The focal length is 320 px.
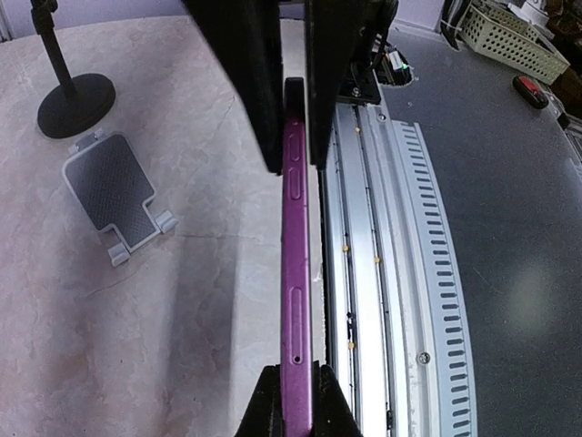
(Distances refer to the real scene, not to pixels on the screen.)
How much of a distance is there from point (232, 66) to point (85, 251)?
241 millimetres

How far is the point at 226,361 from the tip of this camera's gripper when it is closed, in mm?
150

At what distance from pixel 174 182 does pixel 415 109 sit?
12.46 inches

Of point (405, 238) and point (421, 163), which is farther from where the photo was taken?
point (421, 163)

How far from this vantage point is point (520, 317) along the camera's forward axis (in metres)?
0.26

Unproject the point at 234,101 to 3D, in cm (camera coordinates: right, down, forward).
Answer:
(-6.9, -14.0, 36.3)

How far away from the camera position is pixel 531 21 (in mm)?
763

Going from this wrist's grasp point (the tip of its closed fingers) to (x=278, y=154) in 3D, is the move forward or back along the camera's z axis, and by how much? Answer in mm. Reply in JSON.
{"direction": "forward", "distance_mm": 24}

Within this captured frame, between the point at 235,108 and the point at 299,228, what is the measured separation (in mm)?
307

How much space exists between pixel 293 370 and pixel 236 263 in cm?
20.0

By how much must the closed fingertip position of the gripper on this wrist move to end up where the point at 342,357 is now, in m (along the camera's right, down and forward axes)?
(0.038, 0.058, 0.141)

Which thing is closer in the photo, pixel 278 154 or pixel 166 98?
pixel 278 154

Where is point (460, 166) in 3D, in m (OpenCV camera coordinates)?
(0.206, -0.065, 0.353)

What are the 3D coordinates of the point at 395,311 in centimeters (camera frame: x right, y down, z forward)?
(8.8, 7.9, 25.7)

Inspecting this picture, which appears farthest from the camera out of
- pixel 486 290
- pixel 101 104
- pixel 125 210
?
pixel 101 104

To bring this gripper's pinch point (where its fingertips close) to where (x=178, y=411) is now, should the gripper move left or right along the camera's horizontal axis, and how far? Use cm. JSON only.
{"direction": "left", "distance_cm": 8.5}

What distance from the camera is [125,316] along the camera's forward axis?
22.8 centimetres

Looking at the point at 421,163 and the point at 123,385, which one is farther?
the point at 421,163

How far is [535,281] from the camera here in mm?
287

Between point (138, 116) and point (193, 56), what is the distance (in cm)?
13.8

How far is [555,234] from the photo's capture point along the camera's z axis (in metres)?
0.33

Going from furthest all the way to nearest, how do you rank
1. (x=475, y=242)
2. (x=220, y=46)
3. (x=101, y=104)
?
(x=101, y=104) > (x=475, y=242) > (x=220, y=46)

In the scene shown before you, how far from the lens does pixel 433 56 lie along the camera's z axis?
48.6 cm

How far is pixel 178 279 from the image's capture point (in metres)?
0.25

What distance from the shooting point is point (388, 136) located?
1.180ft

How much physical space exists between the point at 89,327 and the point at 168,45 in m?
0.41

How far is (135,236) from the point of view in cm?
25.1
